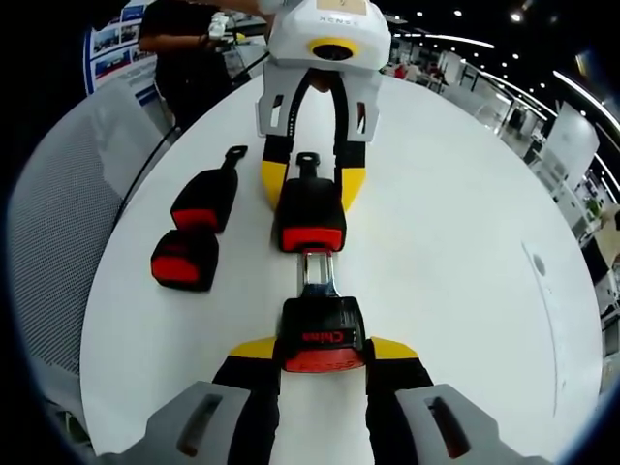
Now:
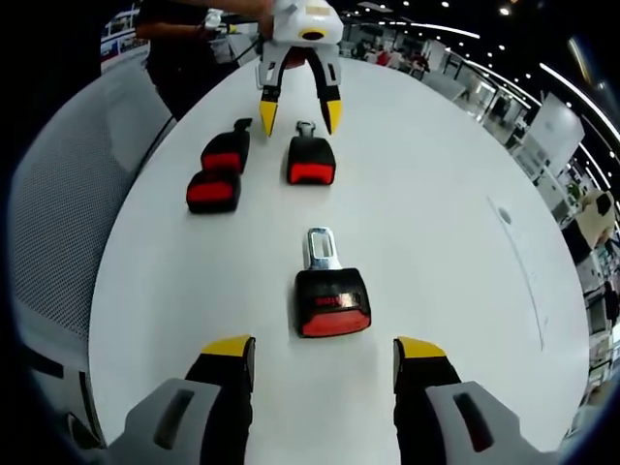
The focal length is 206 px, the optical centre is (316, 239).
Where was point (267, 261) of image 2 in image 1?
hidden
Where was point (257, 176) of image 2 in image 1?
[241, 237]
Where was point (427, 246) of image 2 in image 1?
[454, 335]
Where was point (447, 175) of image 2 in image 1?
[480, 221]
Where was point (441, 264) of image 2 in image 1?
[466, 356]
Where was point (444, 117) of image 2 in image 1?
[469, 138]
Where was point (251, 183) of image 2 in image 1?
[233, 248]
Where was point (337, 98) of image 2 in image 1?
moved
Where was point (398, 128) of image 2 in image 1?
[424, 157]
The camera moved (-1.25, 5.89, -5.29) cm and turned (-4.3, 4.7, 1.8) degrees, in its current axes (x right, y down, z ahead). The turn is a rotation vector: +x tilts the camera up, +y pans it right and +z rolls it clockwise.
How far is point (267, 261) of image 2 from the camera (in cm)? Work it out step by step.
Match in image 1: hidden, so can't triangulate
Estimated depth ≈ 16.6 cm
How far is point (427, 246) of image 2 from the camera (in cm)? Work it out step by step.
Match in image 1: (454, 335)
Lens distortion: too large to triangulate
Estimated depth ≈ 19.7 cm
